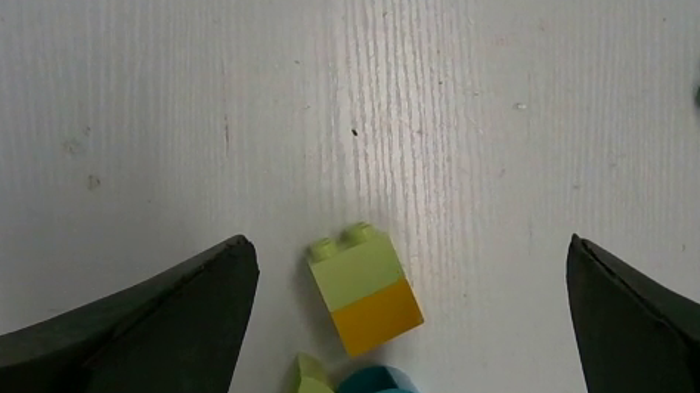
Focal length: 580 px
Query: Robot gripper fingers open to 7cm: is the lime green brick at column 353, row 266 too wide to fit between them? Reply YES or NO.
Result: NO
Query: Is the lime-and-orange brick at column 366, row 293 more than 2cm in width? Reply YES or NO.
Result: YES
